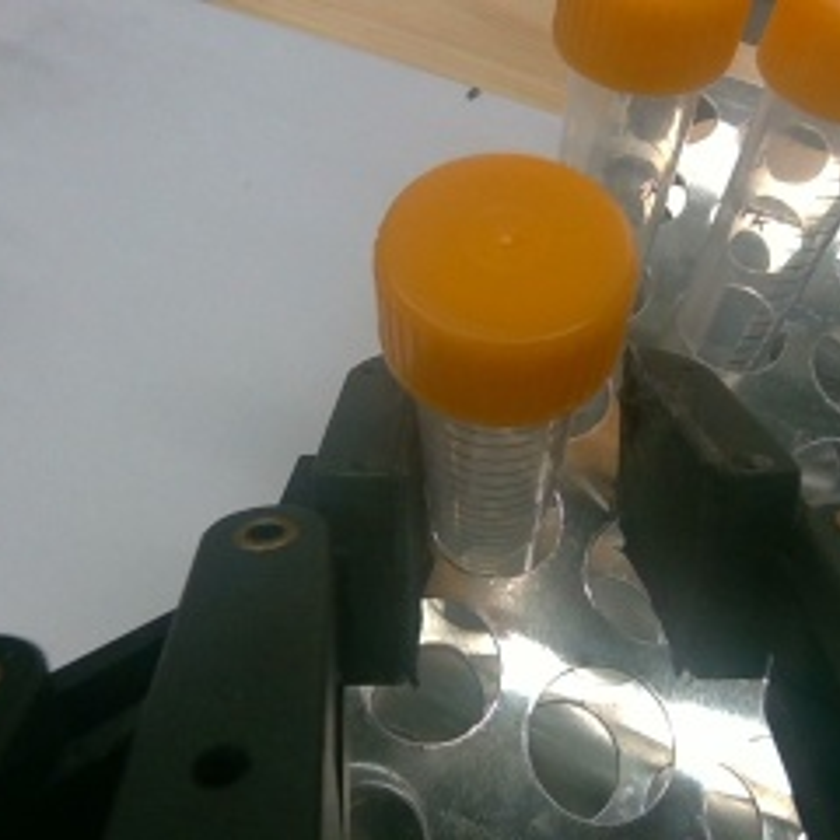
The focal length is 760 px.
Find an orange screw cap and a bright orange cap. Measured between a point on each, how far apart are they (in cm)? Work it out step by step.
Orange screw cap: at (652, 47), depth ≈ 7.8 cm
Bright orange cap: at (509, 271), depth ≈ 5.1 cm
Gap in the image plane ≈ 3.3 cm
Depth gap = 7.8 - 5.1 = 2.7 cm
Total distance = √(gap in the image plane² + depth gap²) = √(3.3² + 2.7²) = 4.3 cm
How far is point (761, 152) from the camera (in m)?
0.093
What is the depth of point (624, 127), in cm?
8.9
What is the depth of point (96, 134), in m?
0.240
